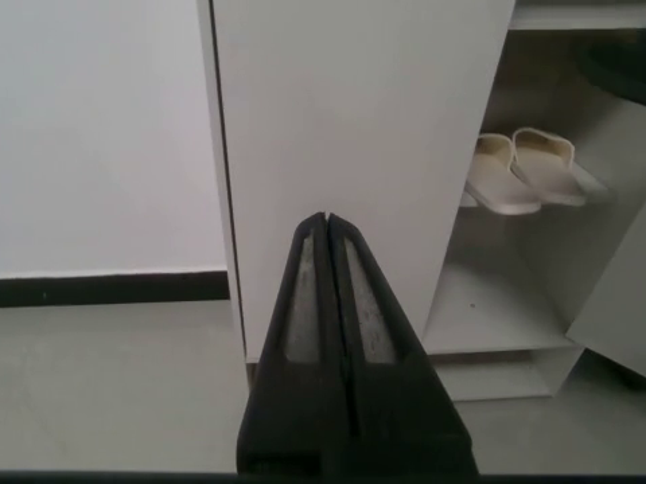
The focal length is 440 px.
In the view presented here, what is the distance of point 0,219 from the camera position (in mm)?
757

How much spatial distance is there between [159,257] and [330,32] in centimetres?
60.9

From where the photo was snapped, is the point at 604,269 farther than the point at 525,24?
Yes

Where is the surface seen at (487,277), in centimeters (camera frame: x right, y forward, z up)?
(29.6, 82.1, -6.5)

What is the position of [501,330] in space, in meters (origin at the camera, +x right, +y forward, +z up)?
(0.289, 0.741, -0.145)

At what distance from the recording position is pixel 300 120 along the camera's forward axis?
0.423 meters

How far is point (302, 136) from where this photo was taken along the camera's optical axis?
43.2cm

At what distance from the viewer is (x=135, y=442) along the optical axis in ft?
2.287

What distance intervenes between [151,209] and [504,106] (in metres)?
0.638

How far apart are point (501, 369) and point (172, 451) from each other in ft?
1.937

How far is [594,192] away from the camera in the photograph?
631 millimetres

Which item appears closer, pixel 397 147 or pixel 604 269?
pixel 397 147

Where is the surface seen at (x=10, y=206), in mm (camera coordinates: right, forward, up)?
(-558, 746, 64)

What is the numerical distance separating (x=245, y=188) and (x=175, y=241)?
1.411 ft

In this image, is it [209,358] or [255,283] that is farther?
[209,358]

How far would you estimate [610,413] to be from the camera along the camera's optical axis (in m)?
0.804

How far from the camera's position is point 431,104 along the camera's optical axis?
1.430ft

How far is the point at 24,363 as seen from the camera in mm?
783

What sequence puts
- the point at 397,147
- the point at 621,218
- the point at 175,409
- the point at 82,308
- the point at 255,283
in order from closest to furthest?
1. the point at 397,147
2. the point at 255,283
3. the point at 621,218
4. the point at 175,409
5. the point at 82,308

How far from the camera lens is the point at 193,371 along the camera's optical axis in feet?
2.611

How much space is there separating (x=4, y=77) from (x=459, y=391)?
35.08 inches

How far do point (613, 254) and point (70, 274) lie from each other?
0.928 meters

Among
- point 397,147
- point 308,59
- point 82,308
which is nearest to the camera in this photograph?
point 308,59
